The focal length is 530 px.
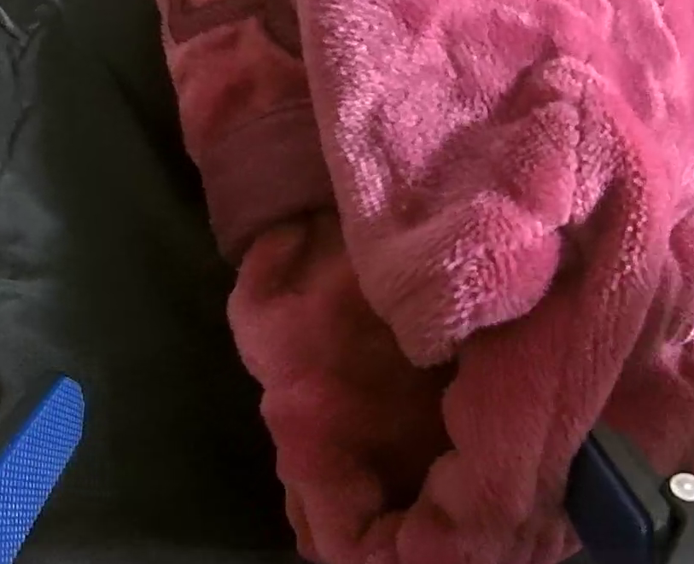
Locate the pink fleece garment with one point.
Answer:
[482, 121]

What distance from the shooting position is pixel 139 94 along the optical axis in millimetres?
176

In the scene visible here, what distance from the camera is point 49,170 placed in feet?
0.516

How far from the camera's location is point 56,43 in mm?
166

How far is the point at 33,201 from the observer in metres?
0.153

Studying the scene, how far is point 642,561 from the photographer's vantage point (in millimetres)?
67

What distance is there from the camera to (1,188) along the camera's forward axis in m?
0.149

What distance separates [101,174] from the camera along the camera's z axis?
0.164 m

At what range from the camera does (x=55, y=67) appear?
6.49 inches
